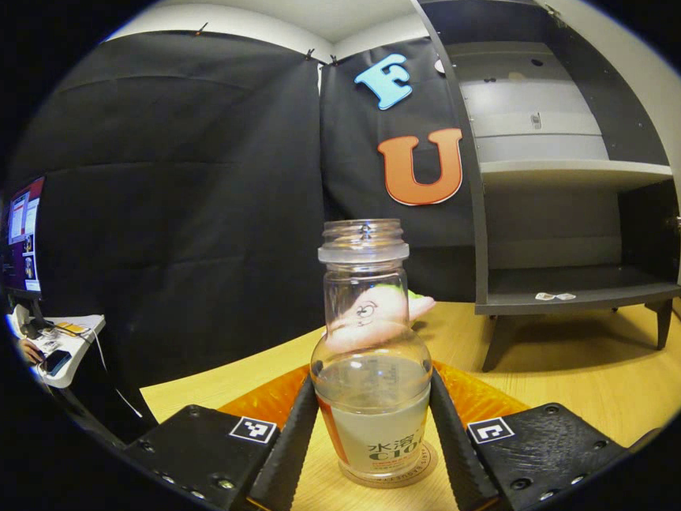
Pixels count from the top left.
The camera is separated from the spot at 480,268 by 0.276 meters.
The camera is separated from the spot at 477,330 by 0.446 meters.
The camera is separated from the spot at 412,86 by 0.766 meters.
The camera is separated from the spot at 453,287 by 0.696 meters.
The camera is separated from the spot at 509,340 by 0.279 meters.
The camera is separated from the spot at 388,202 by 0.827 meters.
